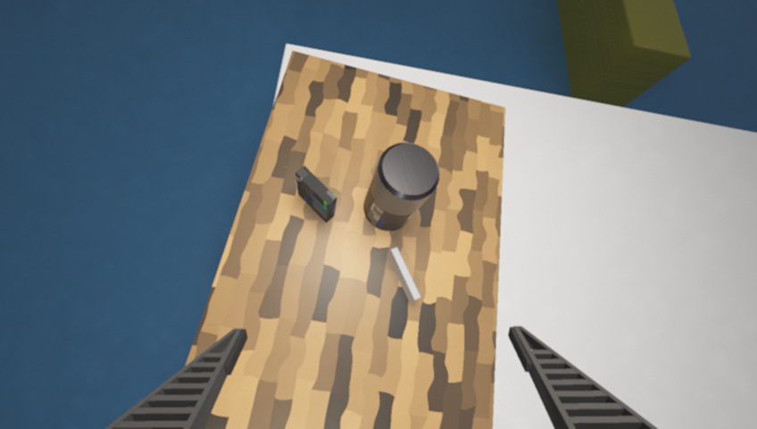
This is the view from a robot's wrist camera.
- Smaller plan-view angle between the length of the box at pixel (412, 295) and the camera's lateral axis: 65 degrees
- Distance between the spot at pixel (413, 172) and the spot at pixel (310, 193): 128 millimeters
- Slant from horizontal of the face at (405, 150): 0 degrees
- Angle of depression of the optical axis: 69 degrees
